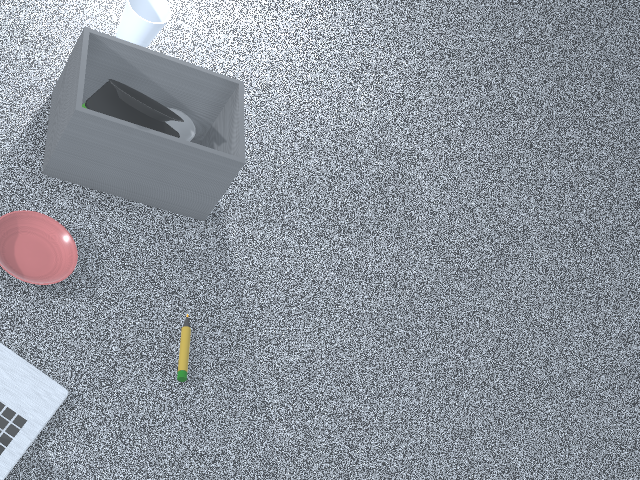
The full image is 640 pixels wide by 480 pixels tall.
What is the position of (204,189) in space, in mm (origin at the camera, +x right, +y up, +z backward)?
(-201, 88, -2089)

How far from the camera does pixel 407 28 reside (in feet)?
9.354

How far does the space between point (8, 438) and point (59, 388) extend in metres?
0.120

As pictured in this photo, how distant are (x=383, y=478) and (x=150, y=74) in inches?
31.93

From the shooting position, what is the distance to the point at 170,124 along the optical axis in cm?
219.0

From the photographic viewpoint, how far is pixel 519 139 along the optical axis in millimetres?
2804

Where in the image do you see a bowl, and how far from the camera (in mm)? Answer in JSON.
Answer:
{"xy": [36, 248], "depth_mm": 1935}

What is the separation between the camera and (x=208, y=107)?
2.201 metres

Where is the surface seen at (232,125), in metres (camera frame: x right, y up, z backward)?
(-0.155, 0.203, -2.128)

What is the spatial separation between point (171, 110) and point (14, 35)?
325mm

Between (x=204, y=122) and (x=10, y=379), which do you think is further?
(x=204, y=122)

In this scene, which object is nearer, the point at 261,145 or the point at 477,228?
the point at 261,145

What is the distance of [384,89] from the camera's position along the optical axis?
2661mm

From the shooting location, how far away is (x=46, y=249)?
1.944 metres

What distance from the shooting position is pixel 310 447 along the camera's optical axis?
1973 mm

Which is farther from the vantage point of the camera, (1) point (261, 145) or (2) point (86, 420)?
(1) point (261, 145)

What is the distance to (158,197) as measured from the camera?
82.64 inches

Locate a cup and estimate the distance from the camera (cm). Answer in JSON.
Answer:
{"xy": [143, 21], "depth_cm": 225.2}

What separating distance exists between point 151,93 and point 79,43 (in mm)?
173
